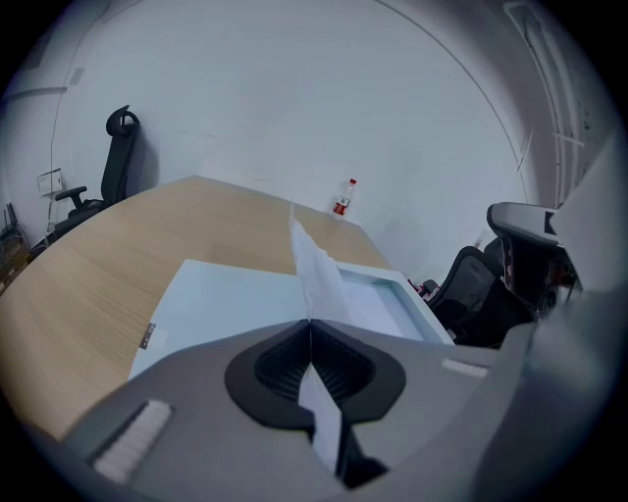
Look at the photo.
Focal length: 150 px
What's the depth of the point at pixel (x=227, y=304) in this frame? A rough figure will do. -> Somewhere near 202 mm.
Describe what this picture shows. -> A gripper holds a thin white piece of material above a pale blue, box-like object on a wooden-topped table, with a bottle near the far edge and dark office chairs around the room.
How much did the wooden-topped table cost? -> Can't tell from the photo.
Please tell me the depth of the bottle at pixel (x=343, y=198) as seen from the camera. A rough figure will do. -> The bottle at pixel (x=343, y=198) sits about 739 mm away.
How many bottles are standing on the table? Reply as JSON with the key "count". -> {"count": 1}
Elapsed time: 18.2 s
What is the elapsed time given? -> 18.2 s
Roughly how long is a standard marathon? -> A standard marathon is about 42.2 kilometres long.
